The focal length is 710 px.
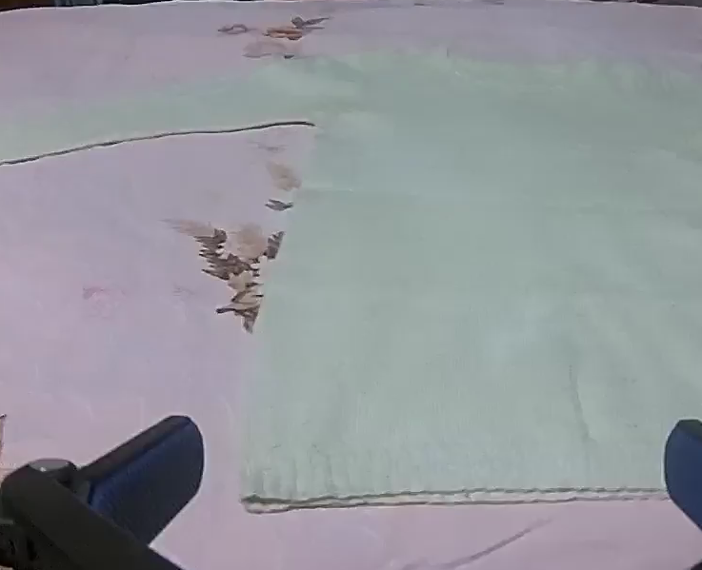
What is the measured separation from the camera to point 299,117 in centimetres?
63.4

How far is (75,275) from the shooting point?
464mm

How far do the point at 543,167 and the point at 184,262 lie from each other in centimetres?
29.1

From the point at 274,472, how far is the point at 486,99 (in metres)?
0.442

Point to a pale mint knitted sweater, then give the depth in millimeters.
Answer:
(512,268), 454 millimeters

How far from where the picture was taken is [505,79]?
26.91 inches

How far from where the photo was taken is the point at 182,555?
310mm

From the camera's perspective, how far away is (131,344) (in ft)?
1.351

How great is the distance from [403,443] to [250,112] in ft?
1.304

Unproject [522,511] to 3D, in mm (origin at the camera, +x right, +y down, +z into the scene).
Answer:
(79, 108, 317)

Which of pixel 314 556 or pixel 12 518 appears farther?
pixel 314 556

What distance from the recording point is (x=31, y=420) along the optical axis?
1.204 feet

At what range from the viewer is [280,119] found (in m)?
0.635

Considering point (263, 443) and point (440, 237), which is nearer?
point (263, 443)

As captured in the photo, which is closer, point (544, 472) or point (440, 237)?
point (544, 472)

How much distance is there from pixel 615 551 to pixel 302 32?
0.685 m

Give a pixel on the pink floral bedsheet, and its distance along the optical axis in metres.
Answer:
[8,297], 0.447 metres

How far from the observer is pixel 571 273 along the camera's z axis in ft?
1.465

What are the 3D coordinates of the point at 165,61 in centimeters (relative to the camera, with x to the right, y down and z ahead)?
(-21.2, -24.6, 74.7)
